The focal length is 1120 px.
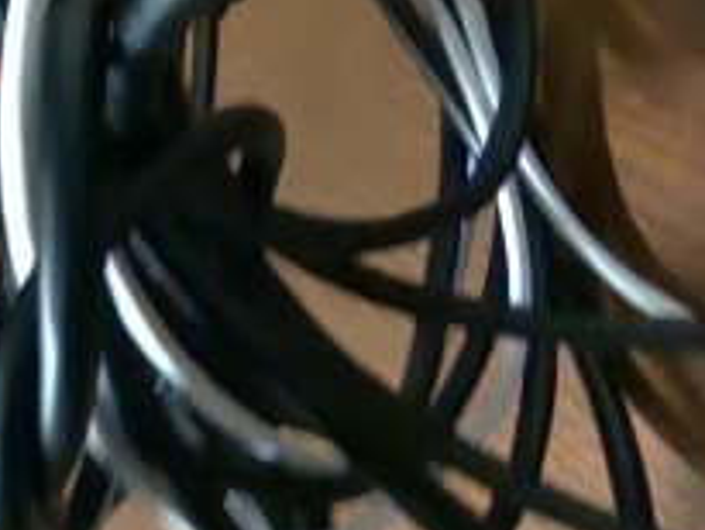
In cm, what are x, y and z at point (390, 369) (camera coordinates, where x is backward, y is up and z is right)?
(-21.5, -1.9, 0.6)

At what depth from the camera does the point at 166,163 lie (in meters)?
0.099

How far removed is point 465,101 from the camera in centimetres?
17.9

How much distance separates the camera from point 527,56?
0.547 feet

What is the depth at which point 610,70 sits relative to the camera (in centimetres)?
17.4

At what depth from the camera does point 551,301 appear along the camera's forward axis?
0.578 ft

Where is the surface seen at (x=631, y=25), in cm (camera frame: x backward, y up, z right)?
(-17.2, 3.3, 3.7)

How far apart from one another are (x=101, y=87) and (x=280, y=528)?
0.056 meters

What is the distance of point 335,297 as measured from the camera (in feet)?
0.751

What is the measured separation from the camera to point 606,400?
0.171 m

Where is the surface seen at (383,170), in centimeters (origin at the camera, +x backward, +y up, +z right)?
(-21.7, 1.8, 0.4)

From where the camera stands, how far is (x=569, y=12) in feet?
0.591

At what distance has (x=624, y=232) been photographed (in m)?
0.173
